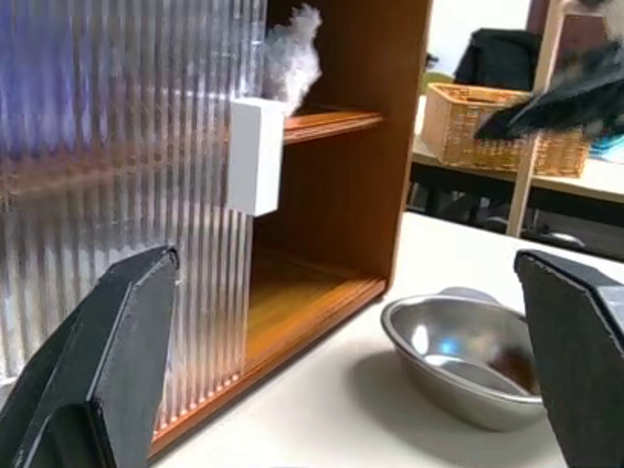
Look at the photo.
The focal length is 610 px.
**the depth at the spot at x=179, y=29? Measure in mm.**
about 259 mm

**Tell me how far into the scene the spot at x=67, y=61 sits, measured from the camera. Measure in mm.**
about 217 mm

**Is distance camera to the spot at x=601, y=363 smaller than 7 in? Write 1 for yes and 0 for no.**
1

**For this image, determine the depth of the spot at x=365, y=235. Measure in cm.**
about 57.1 cm

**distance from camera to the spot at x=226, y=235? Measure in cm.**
about 31.9 cm

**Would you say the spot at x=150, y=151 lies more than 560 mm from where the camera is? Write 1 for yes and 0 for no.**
0

